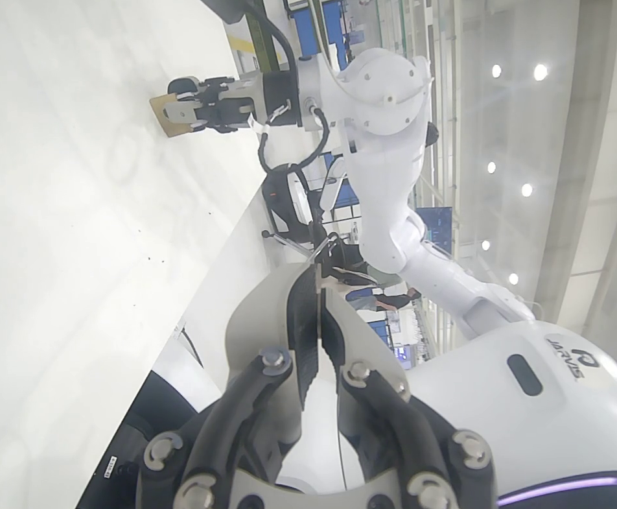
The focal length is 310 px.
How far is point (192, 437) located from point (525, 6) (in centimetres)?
569.0

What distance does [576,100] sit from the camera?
3.70m

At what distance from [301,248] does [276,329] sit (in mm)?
2794

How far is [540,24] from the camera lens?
374.8 centimetres

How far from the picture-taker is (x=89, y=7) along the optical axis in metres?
0.30

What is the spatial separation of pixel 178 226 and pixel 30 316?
0.683ft

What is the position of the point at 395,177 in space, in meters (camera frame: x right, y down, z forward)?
(0.110, -0.097, 0.397)

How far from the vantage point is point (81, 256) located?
0.802 ft

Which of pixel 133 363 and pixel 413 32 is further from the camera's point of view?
pixel 413 32

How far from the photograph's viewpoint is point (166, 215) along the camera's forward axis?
37.1cm

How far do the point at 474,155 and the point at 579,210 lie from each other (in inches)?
73.13

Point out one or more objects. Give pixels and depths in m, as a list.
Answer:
- thin key (319,313): 0.118 m

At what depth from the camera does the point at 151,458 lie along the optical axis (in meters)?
0.07

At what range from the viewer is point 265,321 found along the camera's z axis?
0.10 m

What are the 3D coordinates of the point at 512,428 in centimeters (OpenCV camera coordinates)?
(24.9, 21.0, 33.3)

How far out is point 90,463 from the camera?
0.21 metres

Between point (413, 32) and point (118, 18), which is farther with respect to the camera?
point (413, 32)
